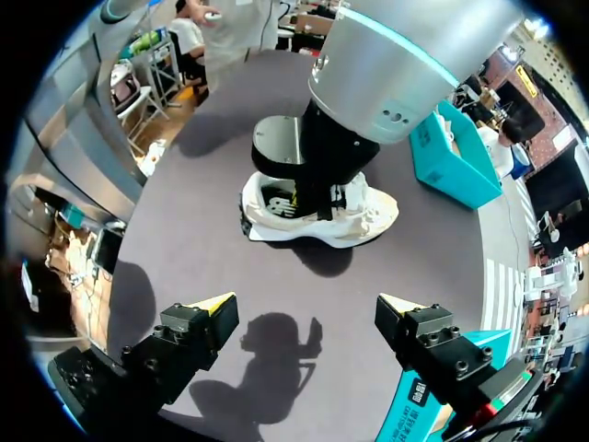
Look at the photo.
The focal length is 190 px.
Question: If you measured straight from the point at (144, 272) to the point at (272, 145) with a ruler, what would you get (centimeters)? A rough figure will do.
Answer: 34 cm.

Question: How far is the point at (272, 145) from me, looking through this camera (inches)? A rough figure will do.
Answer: 7 in.

